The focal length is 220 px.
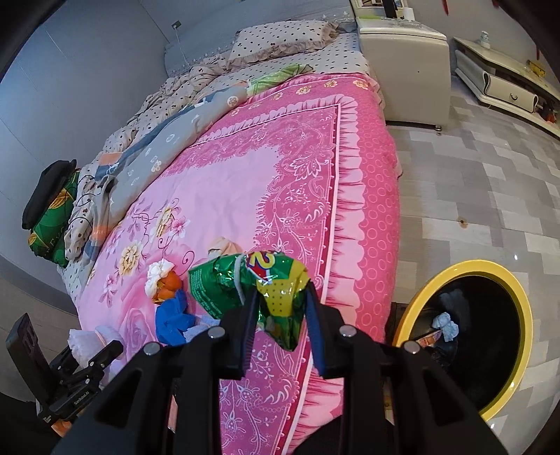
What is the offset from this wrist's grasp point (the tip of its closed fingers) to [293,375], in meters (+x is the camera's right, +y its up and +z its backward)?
(0.014, -0.120, -0.082)

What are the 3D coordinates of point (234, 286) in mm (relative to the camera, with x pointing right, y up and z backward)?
(-28, -30, -131)

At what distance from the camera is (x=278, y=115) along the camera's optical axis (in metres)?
0.507

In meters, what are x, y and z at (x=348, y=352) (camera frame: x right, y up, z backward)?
(0.025, -0.042, -0.069)

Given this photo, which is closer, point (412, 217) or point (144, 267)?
point (144, 267)

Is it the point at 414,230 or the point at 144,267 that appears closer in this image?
the point at 144,267

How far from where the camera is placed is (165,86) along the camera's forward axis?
135.9 centimetres

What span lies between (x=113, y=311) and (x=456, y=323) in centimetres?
85.0

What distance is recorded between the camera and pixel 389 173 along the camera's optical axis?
0.324m

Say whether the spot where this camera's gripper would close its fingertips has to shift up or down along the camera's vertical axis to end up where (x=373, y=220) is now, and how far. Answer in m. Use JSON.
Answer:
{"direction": "up", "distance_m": 0.062}

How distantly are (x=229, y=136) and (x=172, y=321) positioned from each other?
1.704 feet

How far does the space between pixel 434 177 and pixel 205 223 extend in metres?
0.978

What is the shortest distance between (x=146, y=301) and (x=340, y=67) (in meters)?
1.027

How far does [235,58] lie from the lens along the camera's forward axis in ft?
3.760

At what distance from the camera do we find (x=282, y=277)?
0.111 m

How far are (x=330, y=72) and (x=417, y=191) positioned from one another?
0.627 metres

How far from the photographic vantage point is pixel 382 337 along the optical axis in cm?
24.1

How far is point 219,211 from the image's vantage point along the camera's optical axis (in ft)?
1.358

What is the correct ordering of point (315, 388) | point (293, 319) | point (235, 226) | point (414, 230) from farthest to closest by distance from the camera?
1. point (414, 230)
2. point (235, 226)
3. point (315, 388)
4. point (293, 319)

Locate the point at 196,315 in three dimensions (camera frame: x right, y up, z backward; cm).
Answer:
(-12.9, -12.0, -30.3)

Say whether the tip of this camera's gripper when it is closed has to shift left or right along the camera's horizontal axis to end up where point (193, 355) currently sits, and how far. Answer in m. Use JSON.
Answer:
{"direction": "left", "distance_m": 0.031}

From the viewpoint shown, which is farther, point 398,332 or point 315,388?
point 398,332

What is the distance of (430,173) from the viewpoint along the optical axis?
80.1cm

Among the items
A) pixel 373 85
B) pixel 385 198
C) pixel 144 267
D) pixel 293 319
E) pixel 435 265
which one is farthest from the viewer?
pixel 435 265

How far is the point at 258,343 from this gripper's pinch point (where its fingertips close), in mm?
148

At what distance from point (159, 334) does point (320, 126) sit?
489 mm

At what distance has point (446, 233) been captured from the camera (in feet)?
2.190
